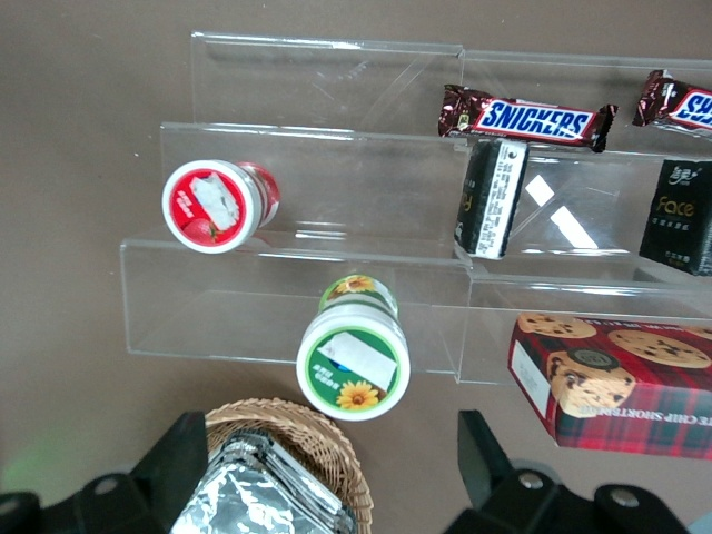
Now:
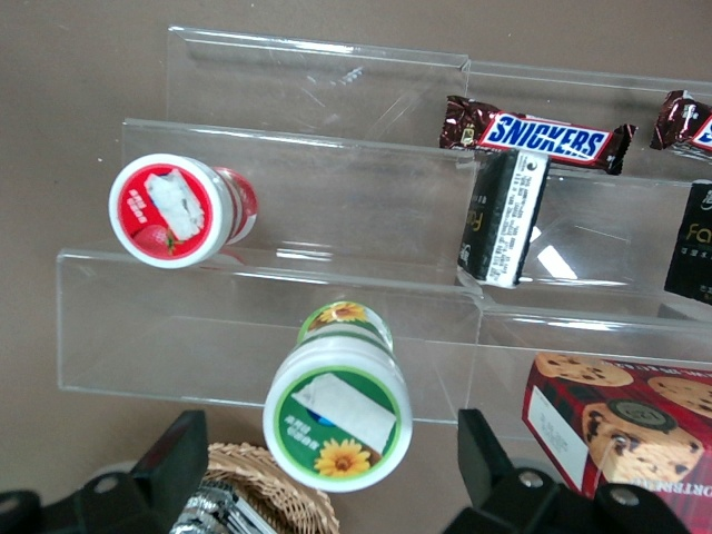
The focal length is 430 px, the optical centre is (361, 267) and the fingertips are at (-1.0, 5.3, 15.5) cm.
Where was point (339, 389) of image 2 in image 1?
[353, 343]
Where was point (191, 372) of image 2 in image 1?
[233, 336]
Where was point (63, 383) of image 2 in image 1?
[131, 348]
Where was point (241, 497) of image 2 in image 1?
[276, 442]
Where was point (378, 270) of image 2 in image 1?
[386, 247]
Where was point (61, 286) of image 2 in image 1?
[125, 270]
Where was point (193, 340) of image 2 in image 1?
[232, 311]
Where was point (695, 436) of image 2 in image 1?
[632, 373]
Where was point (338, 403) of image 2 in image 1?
[353, 354]
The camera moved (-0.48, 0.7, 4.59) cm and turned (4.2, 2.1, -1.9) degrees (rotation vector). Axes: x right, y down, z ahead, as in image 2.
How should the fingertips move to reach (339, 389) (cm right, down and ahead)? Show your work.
Same point in image 1: (353, 343)
Lens distortion: small
Corrected for the turn = (353, 343) rotated by (-4.2, -2.1, 1.9) degrees = (334, 376)
Disparity in y = 376 − 389 = -13 px
Pixels from centre = 376 − 267 = 109 px
Depth = (focal length × move down − pixels from centre × move ahead) ÷ disparity = (430 × 0.7 − 109 × 4.59) ÷ (-13) = (301 − 500.31) ÷ (-13) = -199.31 ÷ (-13) = 15.3 cm
Right of the camera = (x − centre x) × depth ÷ focal length = (339 − 361) × 15.3 ÷ 430 = -0.8 cm
Down from the camera = (y − centre y) × depth ÷ focal length = (389 − 267) × 15.3 ÷ 430 = 4.3 cm
Offset = (right, down, depth) − fingertips = (-0.8, 4.3, 15.3) − (-1.0, 5.3, 15.5) = (0.2, -1.0, -0.2) cm
If I closed now, would that point be between the fingertips? maybe
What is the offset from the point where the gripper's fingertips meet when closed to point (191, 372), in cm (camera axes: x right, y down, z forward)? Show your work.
Same point in image 1: (233, 336)
Lens distortion: small
Corrected for the turn = (233, 336) rotated by (-4.2, -2.1, 1.9) degrees = (211, 365)
Disparity in x = 211 − 191 = 20 px
Pixels from centre = 211 − 361 = -150 px
Depth = (focal length × move right − pixels from centre × move ahead) ÷ disparity = (430 × (-0.48) − (-150) × 4.59) ÷ 20 = (-206.4 − (-688.5)) ÷ 20 = 482.1 ÷ 20 = 24.1 cm
Right of the camera = (x − centre x) × depth ÷ focal length = (191 − 361) × 24.1 ÷ 430 = -9.5 cm
Down from the camera = (y − centre y) × depth ÷ focal length = (372 − 267) × 24.1 ÷ 430 = 5.9 cm
Offset = (right, down, depth) − fingertips = (-9.5, 5.9, 24.1) − (-1.0, 5.3, 15.5) = (-8.5, 0.6, 8.6) cm
If I closed now, would that point be between the fingertips? no
